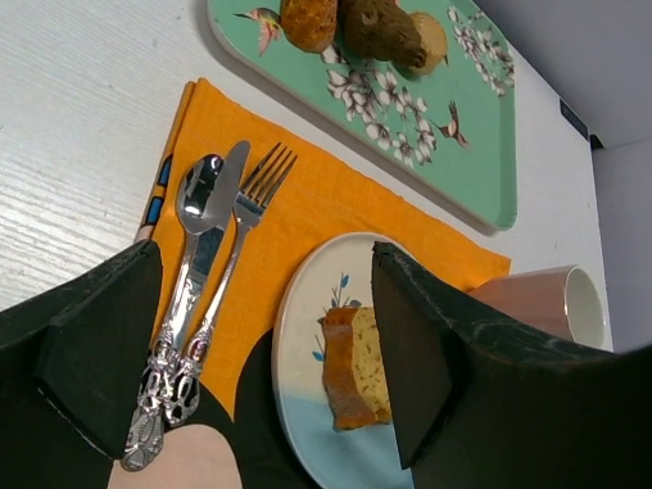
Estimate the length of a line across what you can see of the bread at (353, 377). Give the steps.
Actual span ~ 8.4 cm
Edges: (342, 307), (361, 427)
Span in pixels = sqrt((361 - 342)**2 + (427 - 307)**2) = 121 px
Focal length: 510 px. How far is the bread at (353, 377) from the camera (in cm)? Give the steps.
Depth = focal length * actual span / span in pixels = 510 * 8.4 / 121 = 35.4 cm
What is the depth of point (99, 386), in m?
0.099
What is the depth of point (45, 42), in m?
0.305
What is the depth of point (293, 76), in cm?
43.3
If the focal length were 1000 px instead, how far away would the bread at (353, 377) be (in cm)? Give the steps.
Depth = focal length * actual span / span in pixels = 1000 * 8.4 / 121 = 69.4 cm
